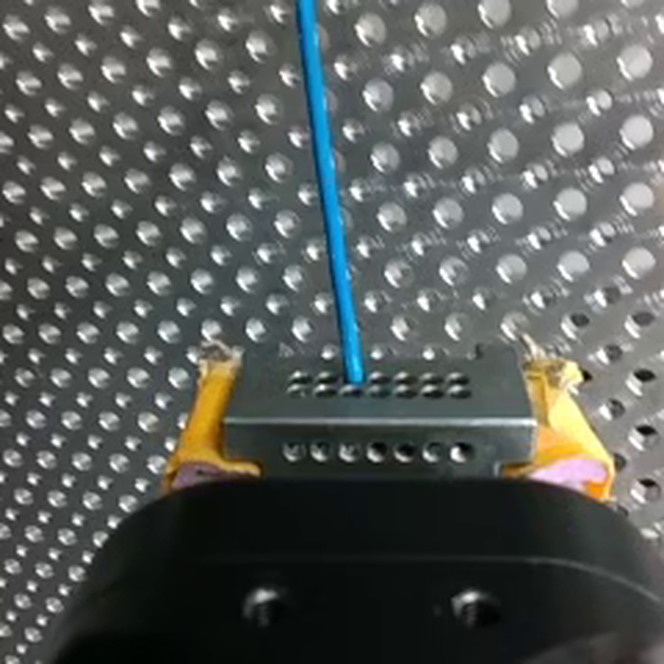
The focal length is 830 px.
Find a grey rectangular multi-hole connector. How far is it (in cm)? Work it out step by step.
Pixel: (438, 413)
Opposite edges: (228, 410), (529, 410)
Apparent size = 529 - 228 = 301 px
Physical size ≈ 4.0 cm
Depth = focal length * physical size / apparent size = 830 * 4.0 / 301 = 11.0 cm
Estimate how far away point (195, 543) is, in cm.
8.1
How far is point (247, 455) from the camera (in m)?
0.112
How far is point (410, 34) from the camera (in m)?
0.266
